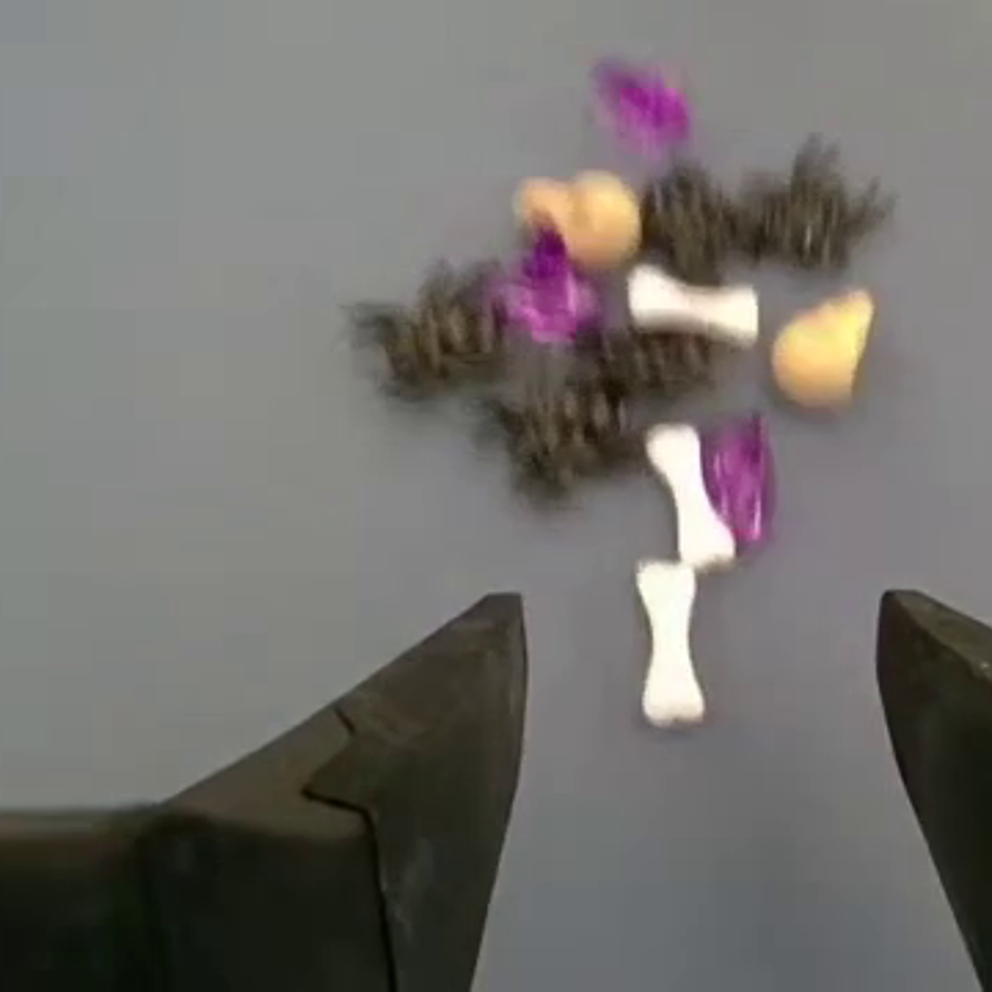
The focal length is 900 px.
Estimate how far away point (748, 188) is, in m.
0.18
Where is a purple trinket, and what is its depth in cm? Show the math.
Location: (734, 442)
Opposite edges: (731, 422), (747, 546)
Size in the image = √((747 - 731)² + (546 - 422)²) = 125 px
True size ≈ 2.2 cm
Distance from the camera = focal length × true size / size in the image = 900 × 2.2 / 125 = 15.8 cm
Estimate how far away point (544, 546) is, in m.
0.15
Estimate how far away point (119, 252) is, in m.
0.17
